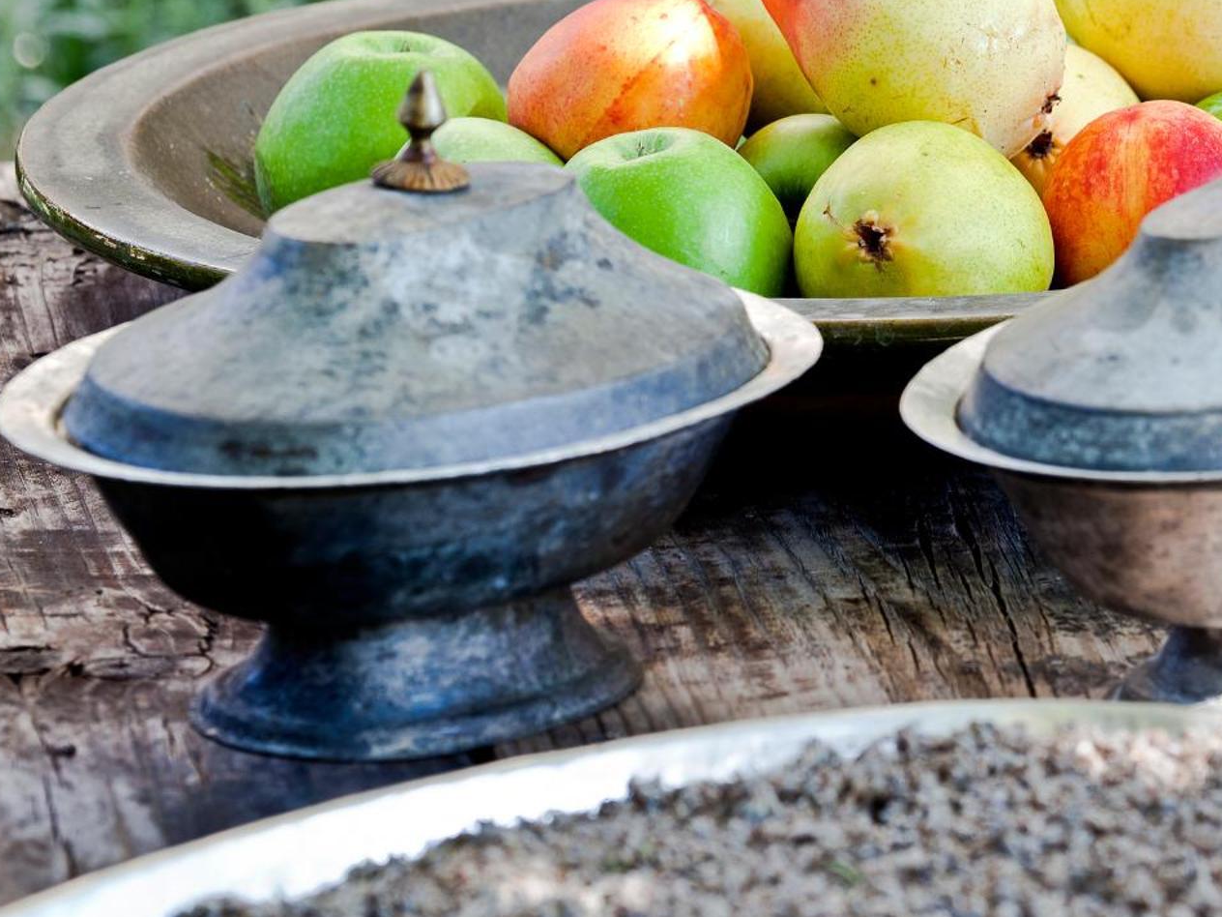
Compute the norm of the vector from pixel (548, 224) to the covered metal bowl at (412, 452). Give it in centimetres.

7.9 cm

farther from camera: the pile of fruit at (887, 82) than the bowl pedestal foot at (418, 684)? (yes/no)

Yes

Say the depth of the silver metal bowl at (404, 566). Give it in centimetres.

84.0 cm

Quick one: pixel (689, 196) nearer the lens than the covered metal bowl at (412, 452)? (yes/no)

No

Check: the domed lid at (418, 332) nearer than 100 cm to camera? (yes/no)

Yes

